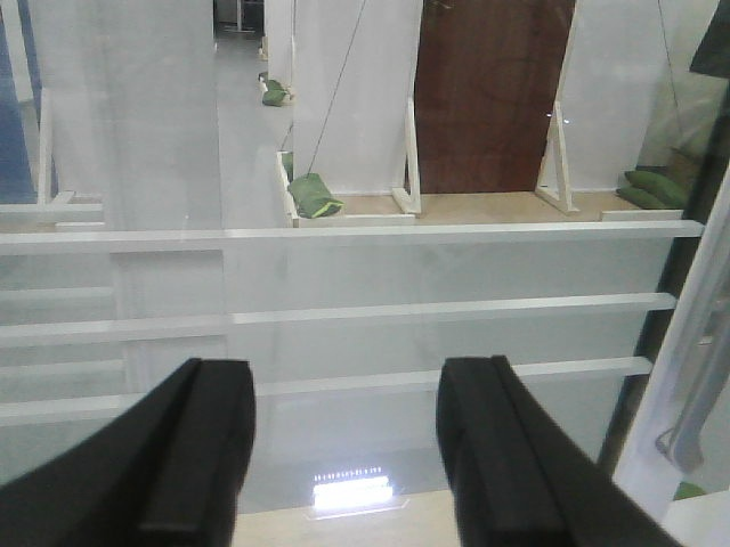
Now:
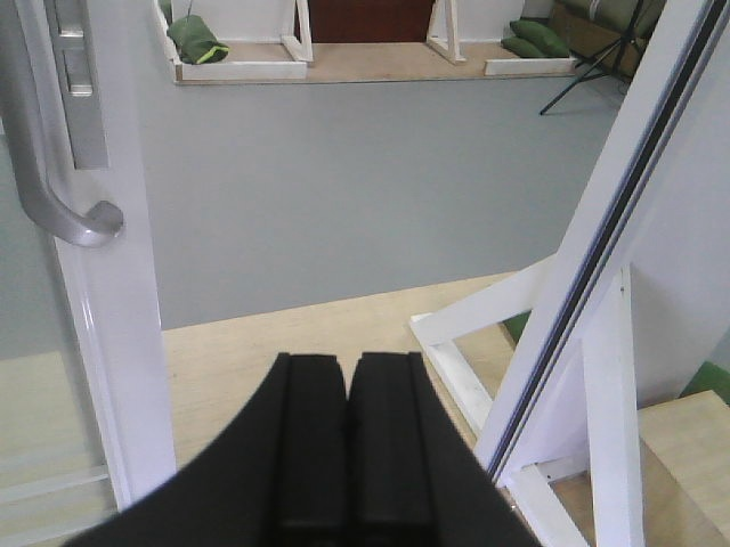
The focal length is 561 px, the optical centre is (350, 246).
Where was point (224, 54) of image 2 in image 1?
[337, 208]
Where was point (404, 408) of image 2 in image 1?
on the gripper
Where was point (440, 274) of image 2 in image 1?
hidden
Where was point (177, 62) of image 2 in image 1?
[294, 216]
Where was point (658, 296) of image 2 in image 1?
out of view
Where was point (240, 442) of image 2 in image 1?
on the gripper
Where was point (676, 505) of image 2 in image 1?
out of view
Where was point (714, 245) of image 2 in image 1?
out of view
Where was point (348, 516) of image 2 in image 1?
on the gripper
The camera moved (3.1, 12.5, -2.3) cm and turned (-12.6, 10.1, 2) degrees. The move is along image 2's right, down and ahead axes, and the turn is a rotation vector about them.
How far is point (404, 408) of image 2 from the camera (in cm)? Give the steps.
In image 1: it moves with the camera, so can't triangulate
Depth ≈ 9.4 cm
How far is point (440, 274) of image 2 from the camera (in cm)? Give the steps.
In image 1: hidden, so can't triangulate
Depth ≈ 173.3 cm
